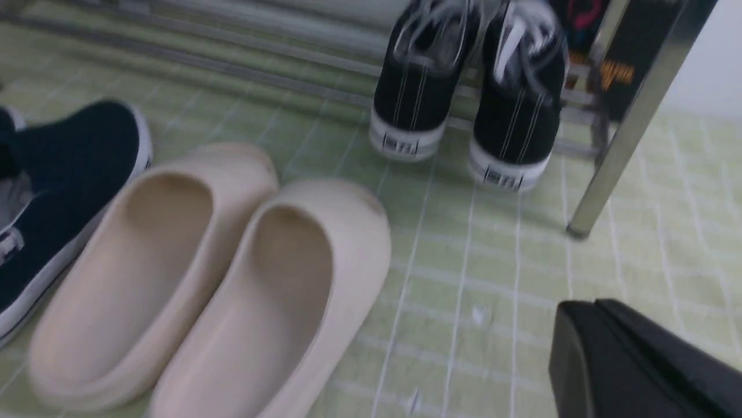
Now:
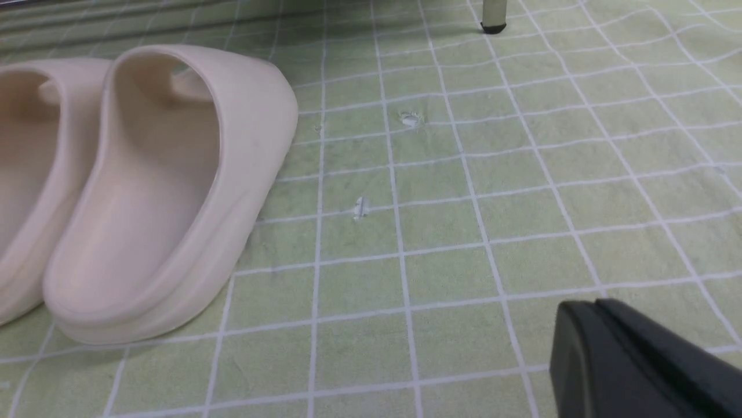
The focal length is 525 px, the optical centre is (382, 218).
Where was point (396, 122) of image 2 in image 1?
[467, 310]
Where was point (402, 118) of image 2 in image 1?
[473, 307]
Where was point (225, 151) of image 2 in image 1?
[327, 323]
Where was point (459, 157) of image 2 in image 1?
[510, 379]
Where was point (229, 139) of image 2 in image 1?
[333, 312]
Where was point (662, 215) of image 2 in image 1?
out of view
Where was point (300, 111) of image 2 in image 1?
[391, 263]
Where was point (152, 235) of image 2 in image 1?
[244, 368]
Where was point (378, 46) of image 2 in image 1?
[472, 210]
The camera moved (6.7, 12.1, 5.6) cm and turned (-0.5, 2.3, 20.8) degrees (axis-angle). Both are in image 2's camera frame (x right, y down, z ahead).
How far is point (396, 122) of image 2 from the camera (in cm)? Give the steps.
Same point in image 1: (467, 310)
Lens distortion: small
With the camera's turn undone = (467, 310) rotated by (0.5, -2.3, -20.8) degrees = (472, 273)
Disparity in y = 273 - 122 = 151 px
Pixels from centre = 273 - 218 = 55 px
Depth = (focal length * move down - pixels from centre * move ahead) / disparity = (525 * 12.1 - 55 * 5.6) / 151 = (6352.5 - 308) / 151 = 6044.5 / 151 = 40.0 cm
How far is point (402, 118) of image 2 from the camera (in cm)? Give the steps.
Same point in image 1: (473, 307)
Lens distortion: small
With the camera's turn undone = (473, 307) rotated by (0.5, -2.3, -20.8) degrees = (476, 268)
Disparity in y = 268 - 118 = 150 px
Pixels from centre = 268 - 218 = 50 px
Depth = (focal length * move down - pixels from centre * move ahead) / disparity = (525 * 12.1 - 50 * 5.6) / 150 = (6352.5 - 280) / 150 = 6072.5 / 150 = 40.5 cm
